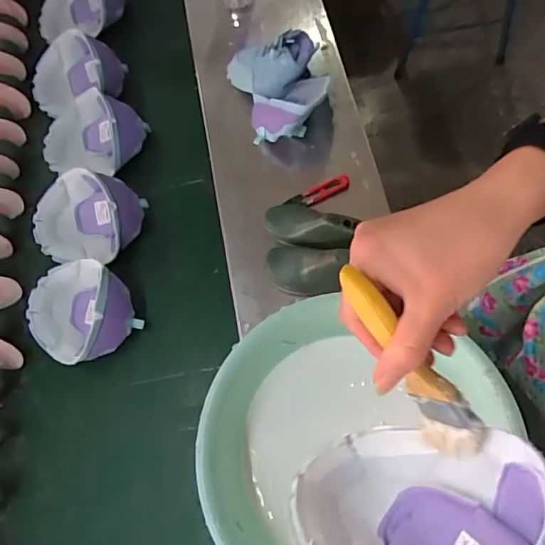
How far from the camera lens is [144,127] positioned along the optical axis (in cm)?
80.2

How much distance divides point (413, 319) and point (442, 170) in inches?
53.38

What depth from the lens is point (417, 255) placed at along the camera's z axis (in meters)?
0.27

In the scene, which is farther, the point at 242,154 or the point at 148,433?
the point at 242,154

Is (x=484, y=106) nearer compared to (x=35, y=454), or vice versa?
(x=35, y=454)

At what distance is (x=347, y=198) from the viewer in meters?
0.70

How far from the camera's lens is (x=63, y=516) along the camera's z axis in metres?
0.62

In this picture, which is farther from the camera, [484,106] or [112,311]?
[484,106]

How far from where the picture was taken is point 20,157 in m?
0.82

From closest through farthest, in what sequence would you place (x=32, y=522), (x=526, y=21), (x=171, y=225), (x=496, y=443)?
(x=496, y=443) → (x=32, y=522) → (x=171, y=225) → (x=526, y=21)

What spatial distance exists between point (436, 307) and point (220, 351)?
453mm

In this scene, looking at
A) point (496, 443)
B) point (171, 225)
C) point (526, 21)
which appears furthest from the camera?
point (526, 21)

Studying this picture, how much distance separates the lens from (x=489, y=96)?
1577 mm

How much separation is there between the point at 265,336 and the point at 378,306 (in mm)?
281

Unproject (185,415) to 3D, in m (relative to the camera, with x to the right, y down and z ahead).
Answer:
(-0.115, 0.189, 0.648)

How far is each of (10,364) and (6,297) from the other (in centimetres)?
10.2

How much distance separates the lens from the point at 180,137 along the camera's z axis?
81.5 cm

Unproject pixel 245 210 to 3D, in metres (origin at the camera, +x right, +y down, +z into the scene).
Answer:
(-0.040, -0.094, 0.736)

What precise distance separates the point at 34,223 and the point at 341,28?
1336 millimetres

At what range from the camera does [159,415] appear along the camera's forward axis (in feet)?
2.15

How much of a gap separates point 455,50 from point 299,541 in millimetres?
1720

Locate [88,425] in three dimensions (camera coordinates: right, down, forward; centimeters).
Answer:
(-25.0, 20.8, 66.6)

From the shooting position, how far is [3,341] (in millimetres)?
682
